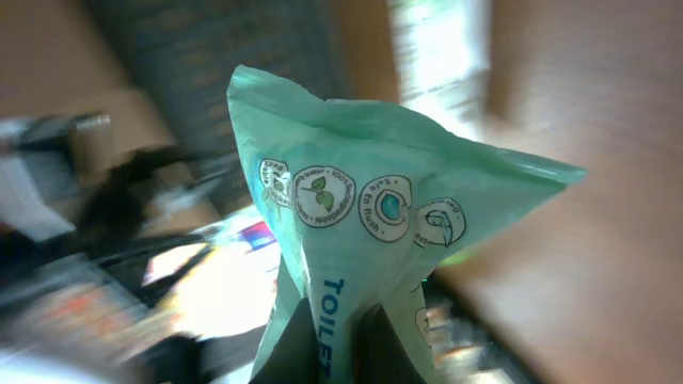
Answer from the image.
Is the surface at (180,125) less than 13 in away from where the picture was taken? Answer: Nope.
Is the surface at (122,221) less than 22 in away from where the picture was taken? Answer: Yep.
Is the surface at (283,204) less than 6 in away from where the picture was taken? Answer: Yep.
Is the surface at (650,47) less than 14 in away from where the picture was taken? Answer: Yep.
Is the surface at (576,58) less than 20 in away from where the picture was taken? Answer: Yep.
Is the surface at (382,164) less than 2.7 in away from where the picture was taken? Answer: Nope.
